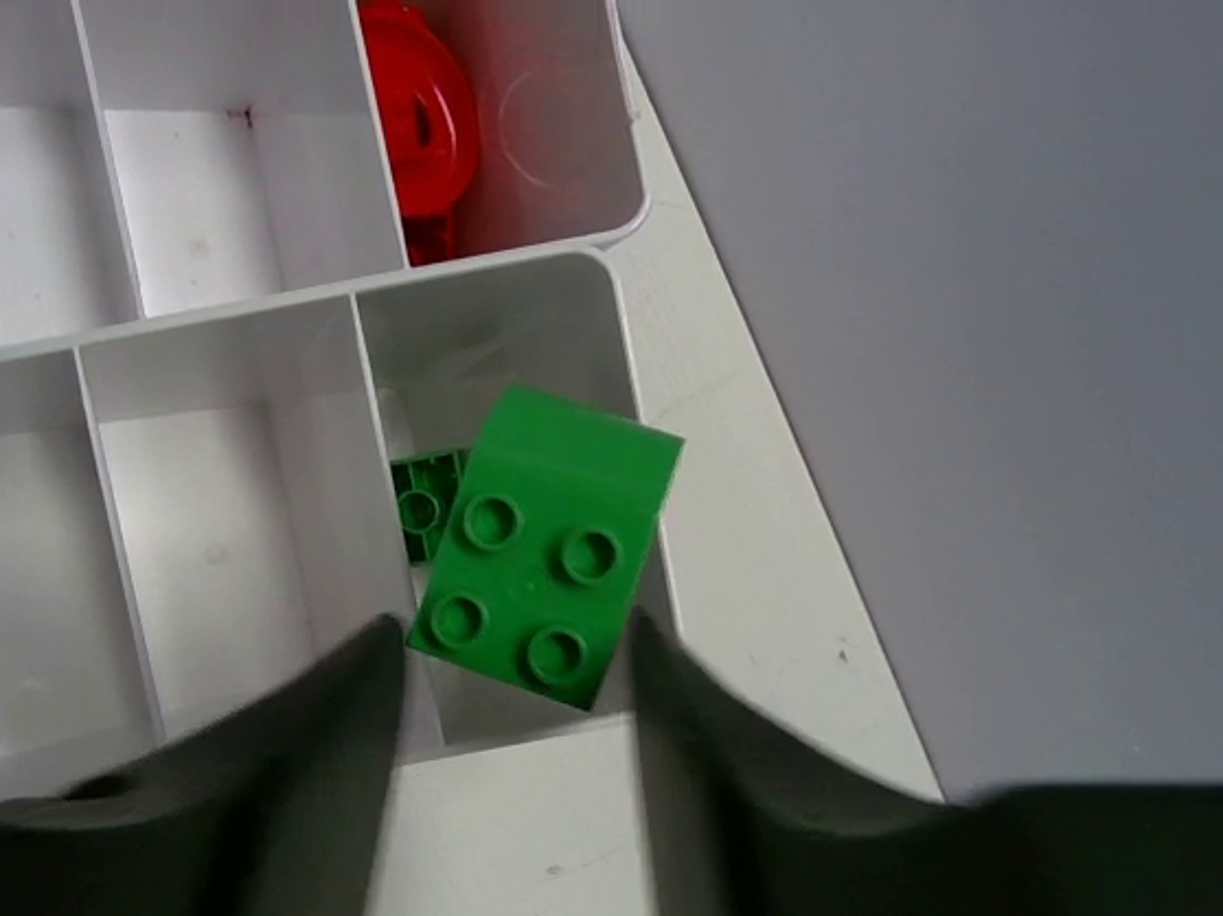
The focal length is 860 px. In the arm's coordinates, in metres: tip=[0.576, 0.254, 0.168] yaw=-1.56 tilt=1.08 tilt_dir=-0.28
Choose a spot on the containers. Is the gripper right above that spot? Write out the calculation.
Containers: at (226, 338)
Where the gripper would land: (516, 634)
Error right in the picture ≈ -0.044 m
Error up in the picture ≈ 0.061 m
Picture right, in the arm's axes = (cos(yaw), sin(yaw)) = (cos(-1.56), sin(-1.56)) = (0.011, -1.000)
Picture up, in the arm's axes = (-sin(yaw), cos(yaw)) = (1.000, 0.011)
Move = error right · picture right + error up · picture up = -0.044 · (0.011, -1.000) + 0.061 · (1.000, 0.011) = (0.061, 0.045) m
Goal = tip + move = (0.576, 0.254) + (0.061, 0.045) = (0.637, 0.299) m
Distance to move = √(0.061² + 0.045²) = 0.076 m
Lined up (within 0.02 m)? 0.076 ≥ 0.02, so no
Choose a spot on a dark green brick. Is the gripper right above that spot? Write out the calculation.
Dark green brick: at (426, 511)
Where the gripper would land: (516, 634)
Error right in the picture ≈ 0.019 m, ignoring height (the point only appears left of the landing spot because of the viewpoint)
Error up in the picture ≈ 0.037 m
Picture right, in the arm's axes = (cos(yaw), sin(yaw)) = (cos(-1.56), sin(-1.56)) = (0.011, -1.000)
Picture up, in the arm's axes = (-sin(yaw), cos(yaw)) = (1.000, 0.011)
Move = error right · picture right + error up · picture up = 0.019 · (0.011, -1.000) + 0.037 · (1.000, 0.011) = (0.037, -0.019) m
Goal = tip + move = (0.576, 0.254) + (0.037, -0.019) = (0.613, 0.235) m
Distance to move = √(0.037² + (-0.019)²) = 0.042 m
Lined up (within 0.02 m)? 0.042 ≥ 0.02, so no
